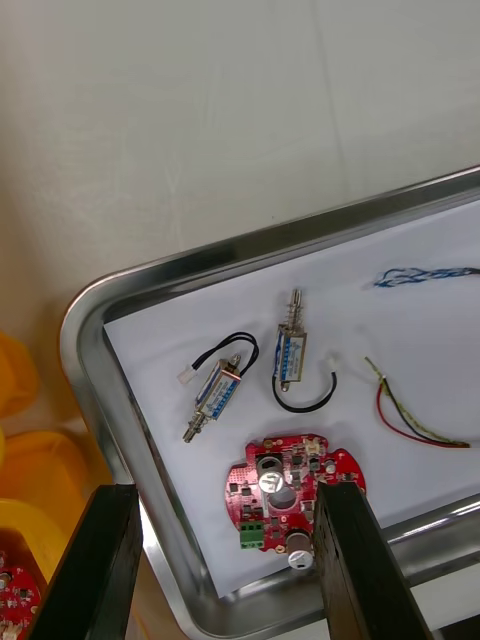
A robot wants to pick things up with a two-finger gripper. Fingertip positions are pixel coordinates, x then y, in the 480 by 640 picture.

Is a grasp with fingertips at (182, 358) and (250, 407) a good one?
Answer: Yes

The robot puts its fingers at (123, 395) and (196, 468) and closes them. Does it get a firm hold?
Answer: No

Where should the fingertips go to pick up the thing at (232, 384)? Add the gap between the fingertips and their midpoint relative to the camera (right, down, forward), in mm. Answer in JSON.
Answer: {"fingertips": [[182, 381], [231, 415]], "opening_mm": 38, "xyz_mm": [-14, 52, 233]}

